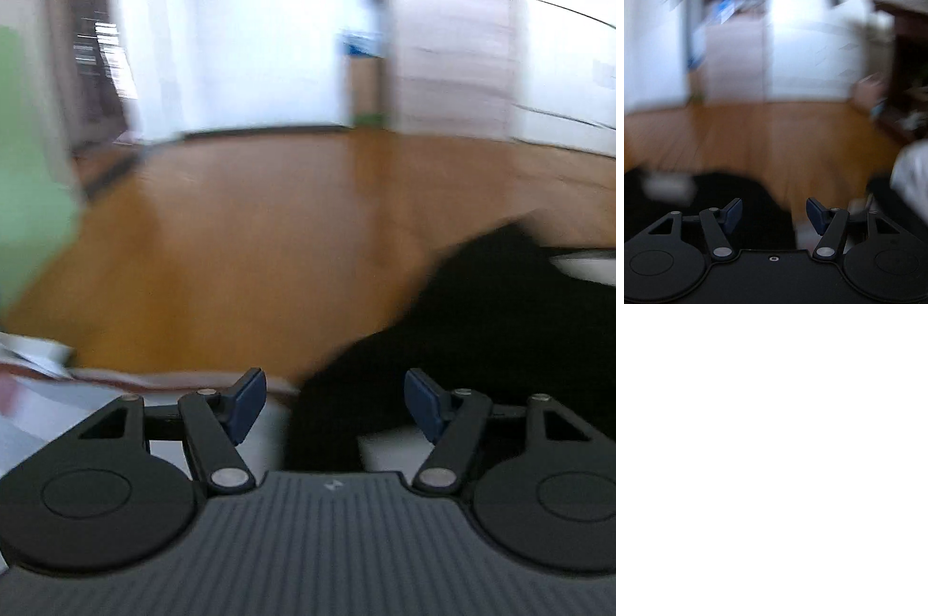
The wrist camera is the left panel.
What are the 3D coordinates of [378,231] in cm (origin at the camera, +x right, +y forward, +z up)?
(10.7, 53.0, 11.7)

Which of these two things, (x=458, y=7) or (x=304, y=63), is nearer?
(x=458, y=7)

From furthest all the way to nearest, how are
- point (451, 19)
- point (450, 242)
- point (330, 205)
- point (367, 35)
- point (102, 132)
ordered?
point (102, 132) → point (367, 35) → point (451, 19) → point (330, 205) → point (450, 242)

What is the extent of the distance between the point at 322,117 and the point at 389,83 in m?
0.273

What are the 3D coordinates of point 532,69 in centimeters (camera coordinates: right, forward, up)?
(74.2, 80.5, 80.3)

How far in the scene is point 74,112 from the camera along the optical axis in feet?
5.077

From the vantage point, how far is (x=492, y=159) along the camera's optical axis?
2.451ft

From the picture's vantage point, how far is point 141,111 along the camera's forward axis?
4.135 feet

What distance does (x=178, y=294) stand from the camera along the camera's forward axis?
0.472 meters

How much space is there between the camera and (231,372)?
36.1 cm

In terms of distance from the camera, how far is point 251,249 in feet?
1.745

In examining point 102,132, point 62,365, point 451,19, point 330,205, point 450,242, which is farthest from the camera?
point 102,132

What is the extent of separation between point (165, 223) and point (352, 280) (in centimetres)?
41.6

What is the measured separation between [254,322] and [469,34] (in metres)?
1.112

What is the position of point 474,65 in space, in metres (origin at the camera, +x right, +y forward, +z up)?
(0.525, 0.851, 0.787)

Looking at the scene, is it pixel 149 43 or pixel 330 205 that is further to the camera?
pixel 149 43

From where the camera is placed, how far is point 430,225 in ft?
1.734

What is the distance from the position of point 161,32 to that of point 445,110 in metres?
1.147

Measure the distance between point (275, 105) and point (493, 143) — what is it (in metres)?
0.763

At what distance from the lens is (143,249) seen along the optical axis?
582mm

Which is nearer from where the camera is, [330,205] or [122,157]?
[330,205]

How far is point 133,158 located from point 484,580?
1.439 meters

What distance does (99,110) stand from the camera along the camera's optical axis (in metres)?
1.550
